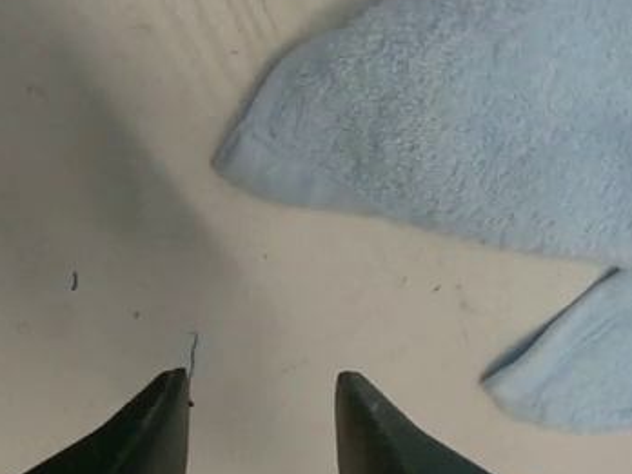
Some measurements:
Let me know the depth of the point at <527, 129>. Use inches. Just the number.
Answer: 7.5
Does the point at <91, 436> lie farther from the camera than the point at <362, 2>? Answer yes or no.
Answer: No
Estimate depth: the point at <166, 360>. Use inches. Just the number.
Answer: 7.6
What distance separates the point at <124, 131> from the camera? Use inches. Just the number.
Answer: 6.2
